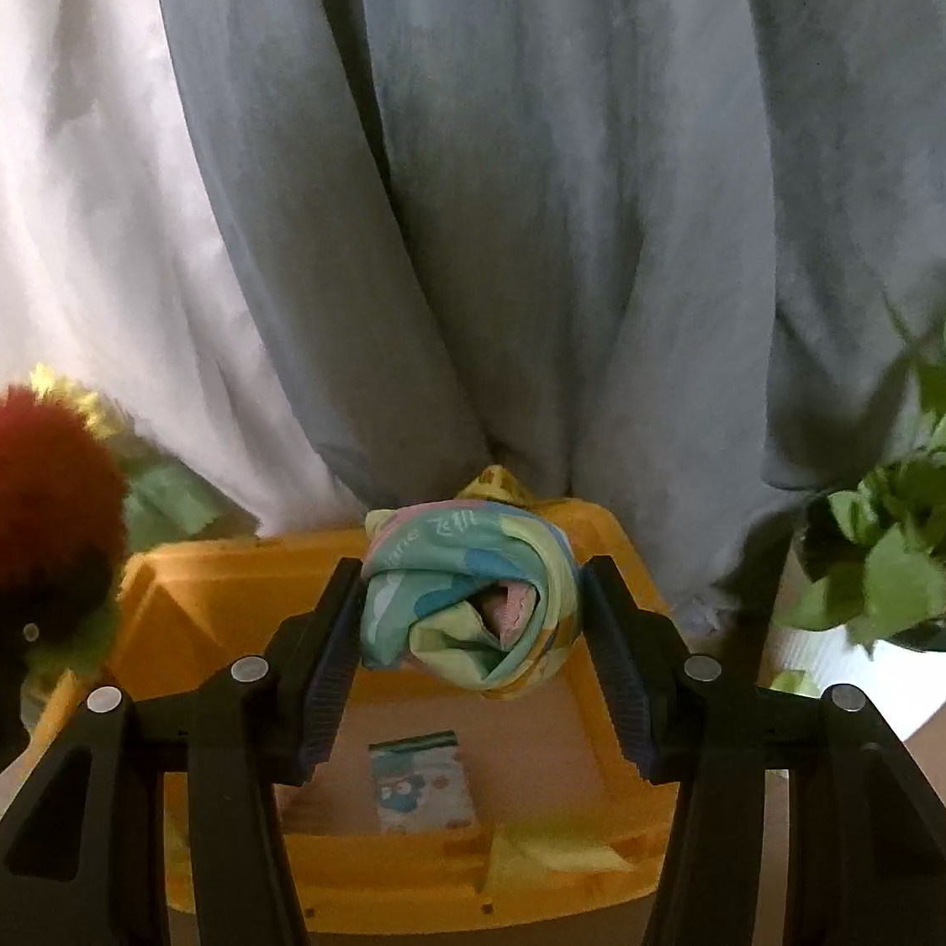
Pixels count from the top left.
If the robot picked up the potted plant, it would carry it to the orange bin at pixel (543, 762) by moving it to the left in the frame.
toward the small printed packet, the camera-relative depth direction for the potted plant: farther
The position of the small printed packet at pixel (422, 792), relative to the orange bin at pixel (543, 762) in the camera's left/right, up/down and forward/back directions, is 6.7 cm left, 0.2 cm down and 2.5 cm back.
